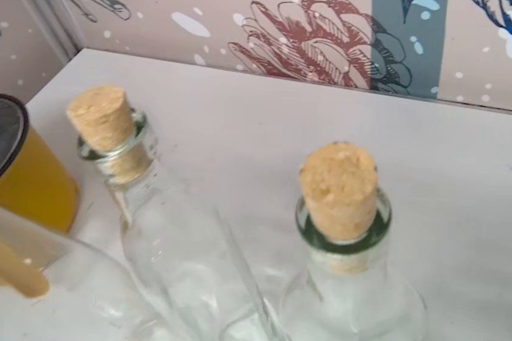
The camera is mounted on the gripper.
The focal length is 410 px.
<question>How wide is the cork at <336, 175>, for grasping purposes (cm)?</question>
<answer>Looks like 2.1 cm.</answer>
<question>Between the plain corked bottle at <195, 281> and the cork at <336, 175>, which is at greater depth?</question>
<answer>The plain corked bottle is the more distant one.</answer>
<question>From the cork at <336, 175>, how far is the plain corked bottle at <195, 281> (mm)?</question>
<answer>It comes to 135 mm.</answer>
